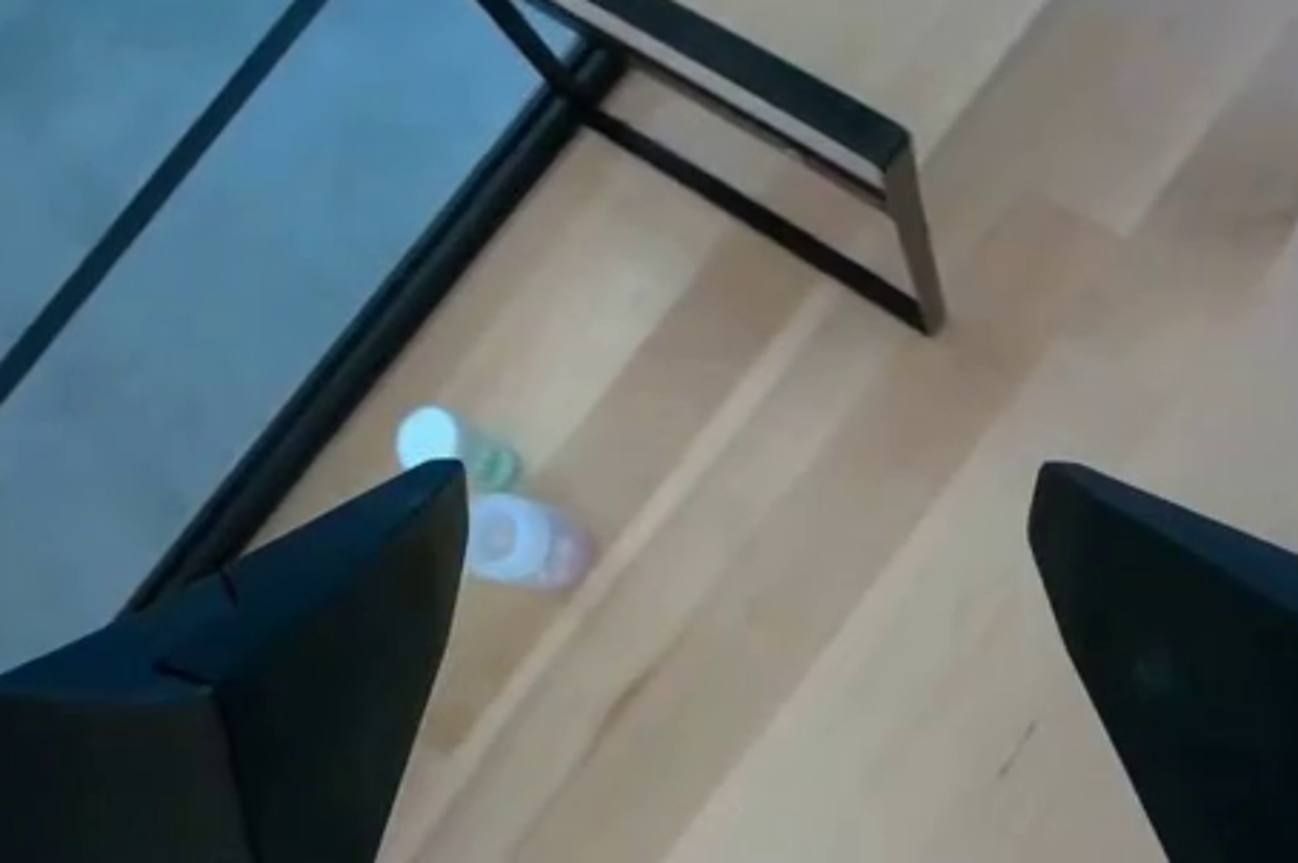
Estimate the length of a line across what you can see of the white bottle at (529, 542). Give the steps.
Physical size ~ 3.2 cm
Edges: (524, 587), (534, 502)
Size in the image = sqrt((534 - 524)**2 + (587 - 502)**2) = 86 px
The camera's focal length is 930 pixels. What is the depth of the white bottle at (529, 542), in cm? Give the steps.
Distance from the camera = focal length * physical size / size in the image = 930 * 3.2 / 86 = 34.6 cm
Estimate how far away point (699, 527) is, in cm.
38.8
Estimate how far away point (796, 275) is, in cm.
40.9
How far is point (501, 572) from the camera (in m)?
0.346
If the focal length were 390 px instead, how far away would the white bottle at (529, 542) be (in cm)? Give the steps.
Distance from the camera = focal length * physical size / size in the image = 390 * 3.2 / 86 = 14.5 cm
